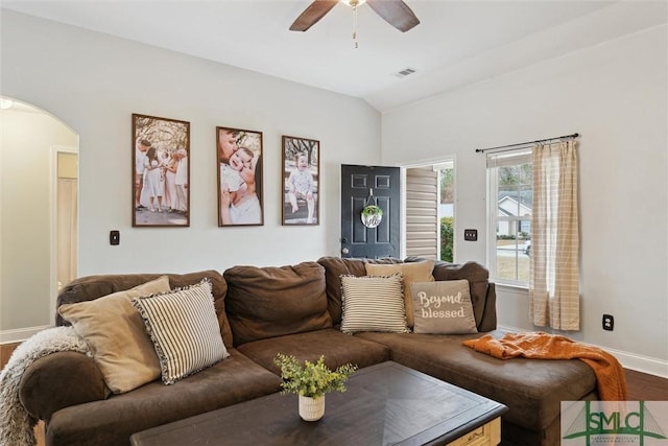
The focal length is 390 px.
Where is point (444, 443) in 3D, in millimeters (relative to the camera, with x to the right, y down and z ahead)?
(371, 743, 1328)

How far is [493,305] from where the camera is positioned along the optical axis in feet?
9.15

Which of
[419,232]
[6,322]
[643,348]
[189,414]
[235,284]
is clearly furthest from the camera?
[419,232]

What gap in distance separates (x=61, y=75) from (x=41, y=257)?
2.15 metres

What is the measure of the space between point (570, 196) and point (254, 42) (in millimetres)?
3200

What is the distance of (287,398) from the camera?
162cm

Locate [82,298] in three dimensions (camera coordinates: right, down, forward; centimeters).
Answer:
(-131, 39, 205)

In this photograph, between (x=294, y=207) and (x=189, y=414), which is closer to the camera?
(x=189, y=414)

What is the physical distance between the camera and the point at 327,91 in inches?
195

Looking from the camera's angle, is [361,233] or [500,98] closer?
[500,98]

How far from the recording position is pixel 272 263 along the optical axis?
4.46 meters

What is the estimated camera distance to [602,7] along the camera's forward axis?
119 inches

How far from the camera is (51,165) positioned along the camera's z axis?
4379 mm

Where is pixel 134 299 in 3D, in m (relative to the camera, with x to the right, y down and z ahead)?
(-1.00, 0.38, 1.96)

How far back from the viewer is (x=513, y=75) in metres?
4.05

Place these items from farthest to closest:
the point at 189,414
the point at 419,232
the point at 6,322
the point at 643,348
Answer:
the point at 419,232 > the point at 6,322 > the point at 643,348 > the point at 189,414

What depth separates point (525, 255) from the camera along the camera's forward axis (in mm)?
4074

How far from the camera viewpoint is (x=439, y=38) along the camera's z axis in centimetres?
353

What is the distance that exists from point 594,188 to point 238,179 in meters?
3.39

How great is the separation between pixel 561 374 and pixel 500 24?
2776mm

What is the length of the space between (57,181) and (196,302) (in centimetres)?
352

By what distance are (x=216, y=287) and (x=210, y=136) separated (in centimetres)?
212
